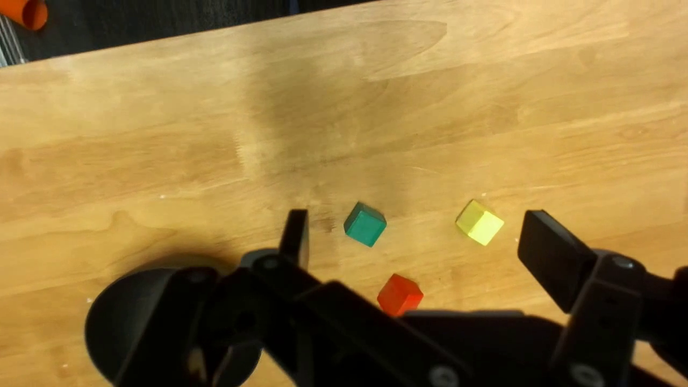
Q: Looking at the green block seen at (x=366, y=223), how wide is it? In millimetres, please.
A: Approximately 39 mm.
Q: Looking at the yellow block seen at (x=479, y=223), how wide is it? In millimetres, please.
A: Approximately 42 mm.
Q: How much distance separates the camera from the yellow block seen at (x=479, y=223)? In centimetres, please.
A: Approximately 42.8 cm.
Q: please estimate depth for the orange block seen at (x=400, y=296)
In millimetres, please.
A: Approximately 449 mm.
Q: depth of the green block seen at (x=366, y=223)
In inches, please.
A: Approximately 16.5 in.
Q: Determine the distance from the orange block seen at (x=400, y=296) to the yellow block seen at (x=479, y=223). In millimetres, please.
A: Approximately 120 mm.
